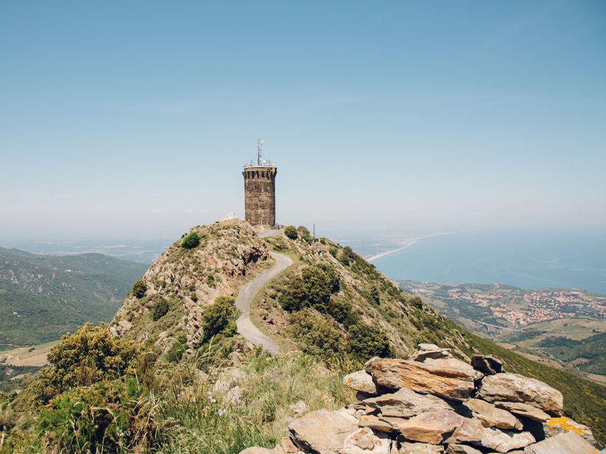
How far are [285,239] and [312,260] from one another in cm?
650

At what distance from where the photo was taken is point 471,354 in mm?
42500

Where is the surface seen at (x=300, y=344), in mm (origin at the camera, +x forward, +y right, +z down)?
(16312, -146, 6044)

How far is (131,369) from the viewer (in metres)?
8.34

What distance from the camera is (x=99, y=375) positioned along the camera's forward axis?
438 inches

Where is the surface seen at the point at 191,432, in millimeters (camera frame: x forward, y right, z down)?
(4875, -1709, 3152)

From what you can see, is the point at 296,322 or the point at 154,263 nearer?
the point at 296,322

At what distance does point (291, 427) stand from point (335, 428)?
760 millimetres

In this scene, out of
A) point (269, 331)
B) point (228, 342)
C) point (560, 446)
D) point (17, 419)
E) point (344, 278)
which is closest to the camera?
point (560, 446)

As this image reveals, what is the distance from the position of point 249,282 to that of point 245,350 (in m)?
15.9

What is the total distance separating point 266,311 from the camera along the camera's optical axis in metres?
26.9

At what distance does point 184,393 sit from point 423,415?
4.04m

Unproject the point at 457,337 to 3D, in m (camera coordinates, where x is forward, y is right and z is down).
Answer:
(48.19, 23.50, 16.80)

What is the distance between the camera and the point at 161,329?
1089 inches

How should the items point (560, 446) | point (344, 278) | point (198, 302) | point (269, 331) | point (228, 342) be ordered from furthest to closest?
point (344, 278) > point (198, 302) > point (269, 331) > point (228, 342) > point (560, 446)

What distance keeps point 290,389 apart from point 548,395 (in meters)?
4.96

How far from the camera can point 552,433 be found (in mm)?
5352

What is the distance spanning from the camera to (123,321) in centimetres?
3225

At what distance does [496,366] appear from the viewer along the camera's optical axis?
6.96 meters

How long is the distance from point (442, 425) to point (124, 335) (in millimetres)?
33280

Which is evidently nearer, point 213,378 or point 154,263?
point 213,378

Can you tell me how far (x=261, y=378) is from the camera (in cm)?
736

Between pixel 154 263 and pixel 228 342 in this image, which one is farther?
pixel 154 263
